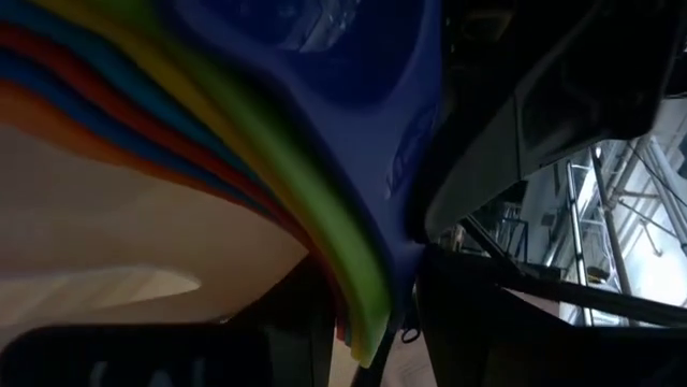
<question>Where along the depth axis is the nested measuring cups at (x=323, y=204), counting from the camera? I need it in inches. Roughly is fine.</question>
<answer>I'd say 3 in.</answer>
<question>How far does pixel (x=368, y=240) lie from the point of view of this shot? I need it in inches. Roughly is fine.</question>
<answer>3 in or so.</answer>
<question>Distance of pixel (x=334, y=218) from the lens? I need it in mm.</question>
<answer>Looks like 76 mm.</answer>
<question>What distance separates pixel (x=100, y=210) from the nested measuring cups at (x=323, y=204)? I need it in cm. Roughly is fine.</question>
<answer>Estimated: 9 cm.</answer>
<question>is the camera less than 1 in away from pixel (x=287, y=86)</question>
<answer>no</answer>
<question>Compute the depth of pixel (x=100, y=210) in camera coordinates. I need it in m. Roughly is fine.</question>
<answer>I'd say 0.12 m.</answer>
